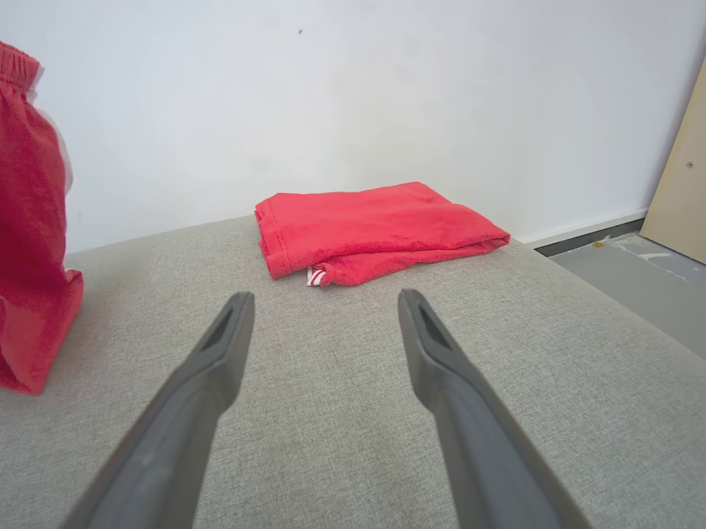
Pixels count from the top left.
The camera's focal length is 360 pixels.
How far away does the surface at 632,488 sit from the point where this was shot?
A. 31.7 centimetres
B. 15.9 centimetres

B

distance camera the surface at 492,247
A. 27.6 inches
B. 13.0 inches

B

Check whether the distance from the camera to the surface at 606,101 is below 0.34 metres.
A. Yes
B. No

B

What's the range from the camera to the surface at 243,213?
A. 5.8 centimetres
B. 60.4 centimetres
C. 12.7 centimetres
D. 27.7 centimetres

B

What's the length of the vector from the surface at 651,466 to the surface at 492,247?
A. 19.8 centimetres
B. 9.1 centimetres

A

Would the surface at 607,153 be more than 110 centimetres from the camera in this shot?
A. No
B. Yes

A

